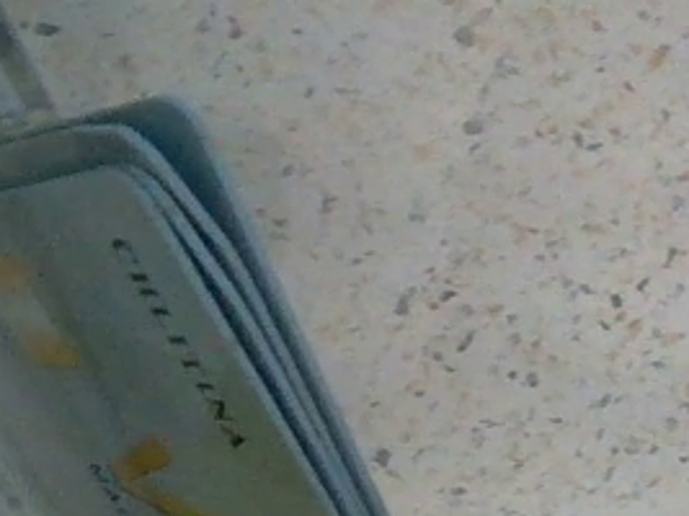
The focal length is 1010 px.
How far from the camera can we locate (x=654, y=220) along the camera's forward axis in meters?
0.210

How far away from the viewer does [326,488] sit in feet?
0.268

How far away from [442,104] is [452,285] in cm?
3.6

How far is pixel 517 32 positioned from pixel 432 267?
0.159ft

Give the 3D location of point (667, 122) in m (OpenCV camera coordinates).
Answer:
(0.068, -0.028, 0.205)

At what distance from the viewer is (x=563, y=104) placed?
0.649 feet

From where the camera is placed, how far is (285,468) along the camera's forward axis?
0.082 m

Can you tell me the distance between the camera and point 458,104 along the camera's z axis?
192mm

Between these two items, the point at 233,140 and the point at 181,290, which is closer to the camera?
the point at 181,290

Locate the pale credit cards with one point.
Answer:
[143, 408]

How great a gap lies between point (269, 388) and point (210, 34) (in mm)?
110

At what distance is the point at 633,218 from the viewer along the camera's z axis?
0.208 meters

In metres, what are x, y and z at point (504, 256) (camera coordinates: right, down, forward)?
(0.032, 0.000, 0.202)

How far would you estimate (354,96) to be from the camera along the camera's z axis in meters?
0.186

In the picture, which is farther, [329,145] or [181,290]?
[329,145]

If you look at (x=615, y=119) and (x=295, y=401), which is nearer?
(x=295, y=401)

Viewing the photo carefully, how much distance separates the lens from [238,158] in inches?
7.19
